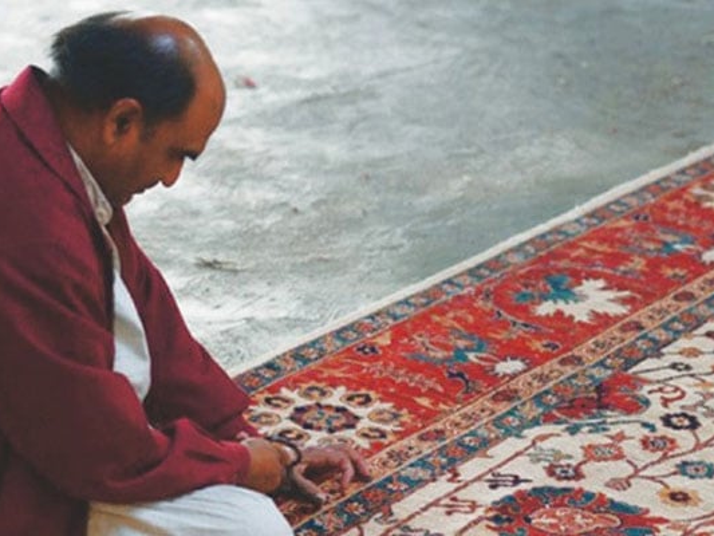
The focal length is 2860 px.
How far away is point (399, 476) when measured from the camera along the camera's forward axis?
5.03m

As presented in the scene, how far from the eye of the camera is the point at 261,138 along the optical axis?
27.5 ft

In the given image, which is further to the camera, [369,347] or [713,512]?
[369,347]

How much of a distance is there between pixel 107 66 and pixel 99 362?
1.31 ft

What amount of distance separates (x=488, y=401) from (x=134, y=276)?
4.76ft

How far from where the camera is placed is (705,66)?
9.63 m

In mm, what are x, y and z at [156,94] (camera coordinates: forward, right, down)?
(3582, -252, -217)

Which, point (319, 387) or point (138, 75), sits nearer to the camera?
point (138, 75)

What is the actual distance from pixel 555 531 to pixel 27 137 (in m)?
1.47

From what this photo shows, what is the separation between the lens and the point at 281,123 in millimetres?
8603

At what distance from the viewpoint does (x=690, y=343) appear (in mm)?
5952

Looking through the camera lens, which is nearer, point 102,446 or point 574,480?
point 102,446

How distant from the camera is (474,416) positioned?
543 centimetres

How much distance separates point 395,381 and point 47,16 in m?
5.19

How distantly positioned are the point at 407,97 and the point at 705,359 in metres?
3.34

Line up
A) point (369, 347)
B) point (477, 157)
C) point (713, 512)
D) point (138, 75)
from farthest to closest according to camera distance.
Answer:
1. point (477, 157)
2. point (369, 347)
3. point (713, 512)
4. point (138, 75)

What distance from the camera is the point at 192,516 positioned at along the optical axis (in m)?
3.95

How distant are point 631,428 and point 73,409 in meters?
1.93

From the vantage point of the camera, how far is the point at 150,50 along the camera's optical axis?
3562 millimetres

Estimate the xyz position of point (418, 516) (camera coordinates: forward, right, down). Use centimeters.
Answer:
(480, 10, 42)

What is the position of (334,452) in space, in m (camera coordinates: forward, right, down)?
(4.87, -0.04, 0.31)

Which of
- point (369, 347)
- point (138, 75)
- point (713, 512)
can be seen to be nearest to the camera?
point (138, 75)

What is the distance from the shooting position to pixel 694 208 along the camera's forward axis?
7.30 meters
